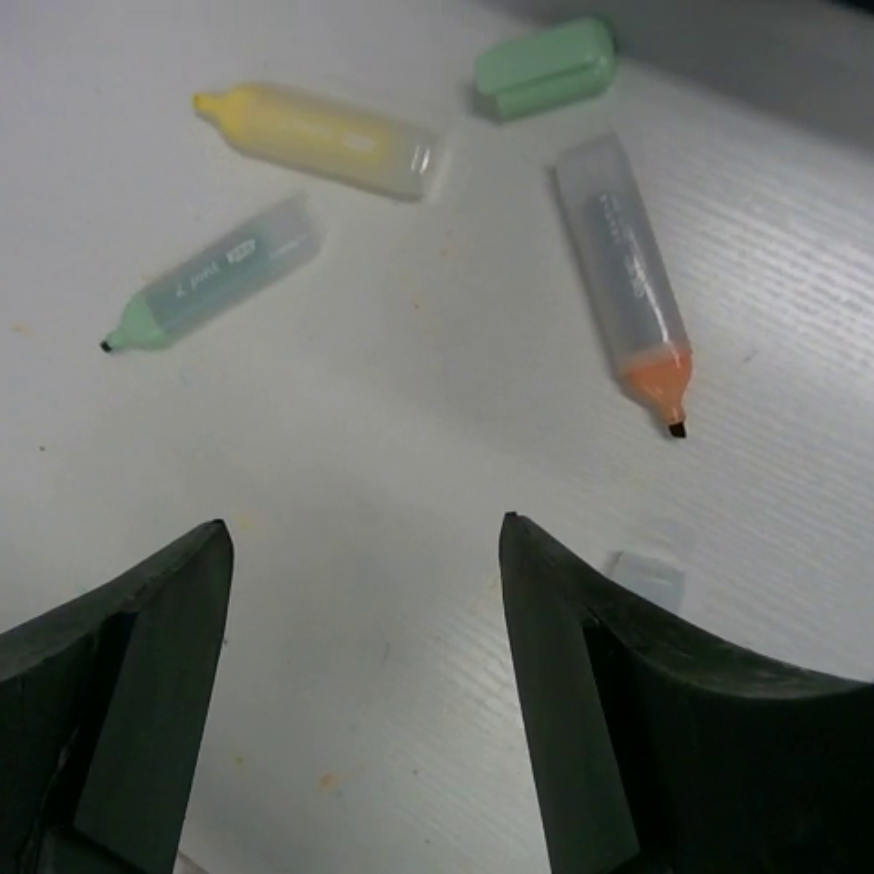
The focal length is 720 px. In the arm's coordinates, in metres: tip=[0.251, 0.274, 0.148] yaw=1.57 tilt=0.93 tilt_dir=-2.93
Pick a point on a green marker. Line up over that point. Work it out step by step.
Green marker: pixel (279, 241)
Where the gripper would land: (468, 503)
Gap right in the image ~ -0.065 m
Gap up in the image ~ 0.098 m
Image right, in the arm's axes = (cos(yaw), sin(yaw)) = (cos(1.57), sin(1.57)) = (0.001, 1.000)
Image up, in the arm's axes = (-sin(yaw), cos(yaw)) = (-1.000, 0.001)
Move = gap right * image right + gap up * image up = -0.065 * (0.001, 1.000) + 0.098 * (-1.000, 0.001) = (-0.098, -0.065) m
Goal = tip + move = (0.251, 0.274) + (-0.098, -0.065) = (0.153, 0.209) m
Distance to move = sqrt((-0.098)**2 + (-0.065)**2) = 0.118 m
Already lined up (within 0.02 m)? 0.118 >= 0.02, so no
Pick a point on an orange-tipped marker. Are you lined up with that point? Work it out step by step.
Orange-tipped marker: pixel (634, 301)
Where the gripper would land: (468, 503)
Gap right in the image ~ 0.059 m
Gap up in the image ~ 0.066 m
Image right, in the arm's axes = (cos(yaw), sin(yaw)) = (cos(1.57), sin(1.57)) = (0.001, 1.000)
Image up, in the arm's axes = (-sin(yaw), cos(yaw)) = (-1.000, 0.001)
Move = gap right * image right + gap up * image up = 0.059 * (0.001, 1.000) + 0.066 * (-1.000, 0.001) = (-0.066, 0.059) m
Goal = tip + move = (0.251, 0.274) + (-0.066, 0.059) = (0.185, 0.333) m
Distance to move = sqrt((-0.066)**2 + 0.059**2) = 0.089 m
Lined up (within 0.02 m)? 0.089 >= 0.02, so no
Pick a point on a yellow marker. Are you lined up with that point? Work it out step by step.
Yellow marker: pixel (286, 126)
Where the gripper would land: (468, 503)
Gap right in the image ~ -0.060 m
Gap up in the image ~ 0.139 m
Image right, in the arm's axes = (cos(yaw), sin(yaw)) = (cos(1.57), sin(1.57)) = (0.001, 1.000)
Image up, in the arm's axes = (-sin(yaw), cos(yaw)) = (-1.000, 0.001)
Move = gap right * image right + gap up * image up = -0.060 * (0.001, 1.000) + 0.139 * (-1.000, 0.001) = (-0.139, -0.060) m
Goal = tip + move = (0.251, 0.274) + (-0.139, -0.060) = (0.112, 0.214) m
Distance to move = sqrt((-0.139)**2 + (-0.060)**2) = 0.151 m
Lined up (within 0.02 m)? 0.151 >= 0.02, so no
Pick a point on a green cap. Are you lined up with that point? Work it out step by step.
Green cap: pixel (561, 64)
Where the gripper would land: (468, 503)
Gap right in the image ~ 0.039 m
Gap up in the image ~ 0.144 m
Image right, in the arm's axes = (cos(yaw), sin(yaw)) = (cos(1.57), sin(1.57)) = (0.001, 1.000)
Image up, in the arm's axes = (-sin(yaw), cos(yaw)) = (-1.000, 0.001)
Move = gap right * image right + gap up * image up = 0.039 * (0.001, 1.000) + 0.144 * (-1.000, 0.001) = (-0.144, 0.039) m
Goal = tip + move = (0.251, 0.274) + (-0.144, 0.039) = (0.107, 0.313) m
Distance to move = sqrt((-0.144)**2 + 0.039**2) = 0.149 m
Lined up (within 0.02 m)? 0.149 >= 0.02, so no
